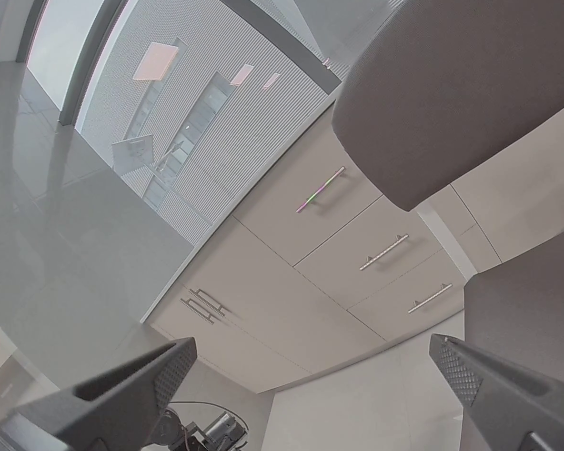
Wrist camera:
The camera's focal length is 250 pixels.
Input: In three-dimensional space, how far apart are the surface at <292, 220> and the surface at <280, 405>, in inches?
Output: 41.5
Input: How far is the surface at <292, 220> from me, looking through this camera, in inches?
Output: 24.2
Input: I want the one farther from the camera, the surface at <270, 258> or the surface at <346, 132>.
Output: surface at <270, 258>
